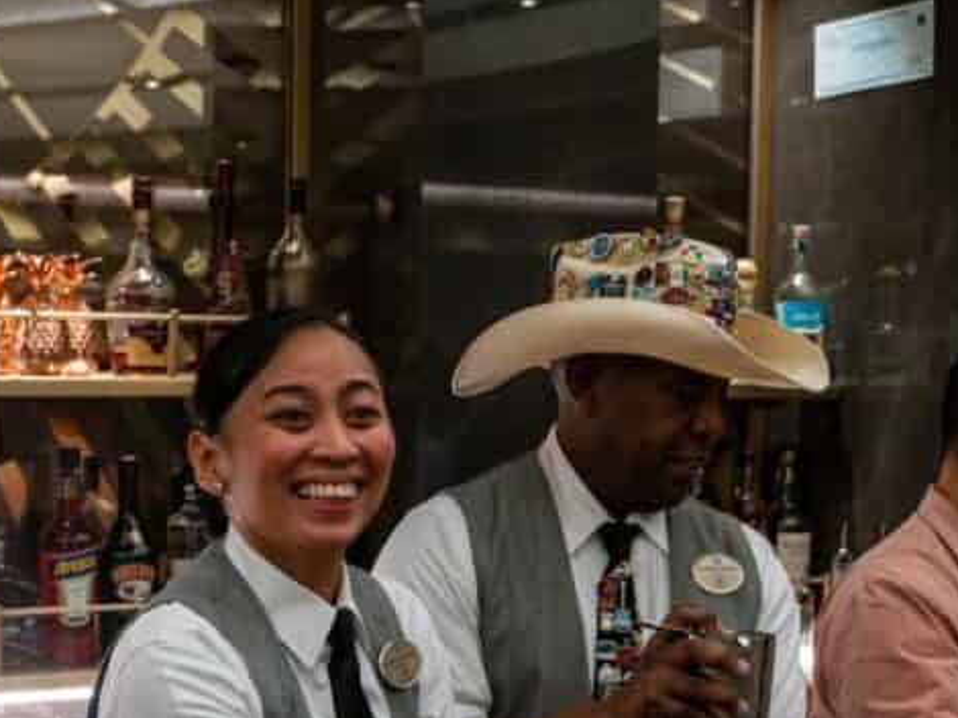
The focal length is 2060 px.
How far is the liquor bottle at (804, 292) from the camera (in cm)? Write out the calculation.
Endpoints: (801, 223), (801, 335)
Actual size ≈ 25.5 cm
Size in the image = 335 − 223 = 112 px
Depth = focal length × actual size / size in the image = 2060 × 25.5 / 112 = 469.0 cm
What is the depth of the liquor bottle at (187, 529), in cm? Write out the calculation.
Endpoints: (187, 466), (170, 578)
Actual size ≈ 22.3 cm
Size in the image = √((187 − 170)² + (578 − 466)²) = 113 px
Depth = focal length × actual size / size in the image = 2060 × 22.3 / 113 = 406.5 cm
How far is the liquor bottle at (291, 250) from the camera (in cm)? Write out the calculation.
Endpoints: (294, 176), (290, 308)
Actual size ≈ 26.6 cm
Size in the image = √((294 − 290)² + (308 − 176)²) = 132 px
Depth = focal length × actual size / size in the image = 2060 × 26.6 / 132 = 415.1 cm
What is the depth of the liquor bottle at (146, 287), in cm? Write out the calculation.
Endpoints: (141, 179), (141, 373)
Actual size ≈ 38.3 cm
Size in the image = 373 − 179 = 194 px
Depth = focal length × actual size / size in the image = 2060 × 38.3 / 194 = 406.7 cm
